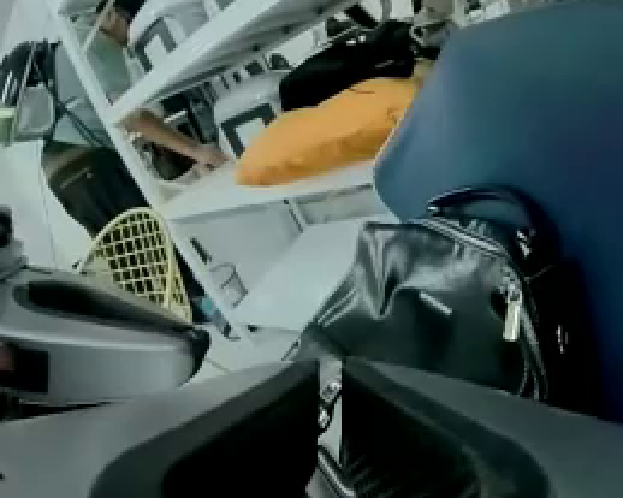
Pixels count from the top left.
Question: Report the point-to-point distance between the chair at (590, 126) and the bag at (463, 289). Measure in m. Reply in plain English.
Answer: Straight-line distance, the chair at (590, 126) to the bag at (463, 289): 0.185 m.

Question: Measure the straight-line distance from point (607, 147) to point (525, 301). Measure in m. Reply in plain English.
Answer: The real-world distance between point (607, 147) and point (525, 301) is approximately 0.124 m.

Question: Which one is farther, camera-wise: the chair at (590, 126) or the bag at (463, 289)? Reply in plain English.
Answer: Comparing the bag at (463, 289) and the chair at (590, 126), the more distant object is the bag.

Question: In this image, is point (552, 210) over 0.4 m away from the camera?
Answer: No

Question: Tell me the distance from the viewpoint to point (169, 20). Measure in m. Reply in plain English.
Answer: Relative to the camera, point (169, 20) sits at a depth of 0.895 m.

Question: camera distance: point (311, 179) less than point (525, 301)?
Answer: No

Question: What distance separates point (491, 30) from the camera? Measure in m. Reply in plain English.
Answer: The camera is separated from point (491, 30) by 0.268 m.

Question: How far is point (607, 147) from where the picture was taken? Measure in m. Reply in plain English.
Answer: The camera's distance to point (607, 147) comes out to 0.178 m.

